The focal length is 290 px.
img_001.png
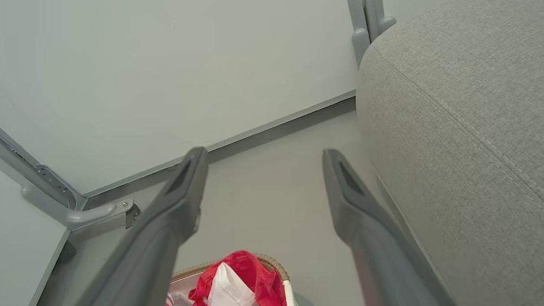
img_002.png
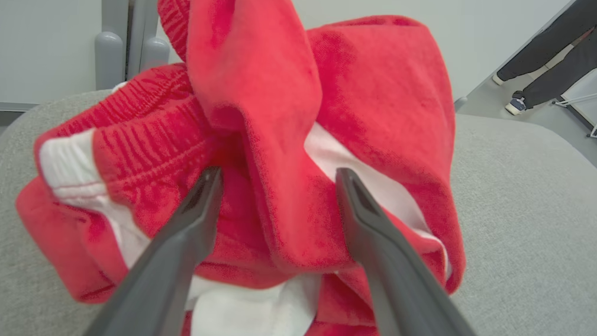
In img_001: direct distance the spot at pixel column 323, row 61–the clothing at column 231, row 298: 56.6 cm
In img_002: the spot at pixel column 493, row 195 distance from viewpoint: 34.0 cm
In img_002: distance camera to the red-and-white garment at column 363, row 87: 12.4 cm
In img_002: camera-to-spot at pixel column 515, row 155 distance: 44.0 cm
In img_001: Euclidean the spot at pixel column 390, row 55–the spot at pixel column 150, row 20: 51.2 cm
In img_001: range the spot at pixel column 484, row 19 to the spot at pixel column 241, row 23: 46.8 cm
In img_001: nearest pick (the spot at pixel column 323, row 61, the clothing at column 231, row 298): the clothing at column 231, row 298
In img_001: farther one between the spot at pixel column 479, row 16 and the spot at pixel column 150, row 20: the spot at pixel column 150, row 20
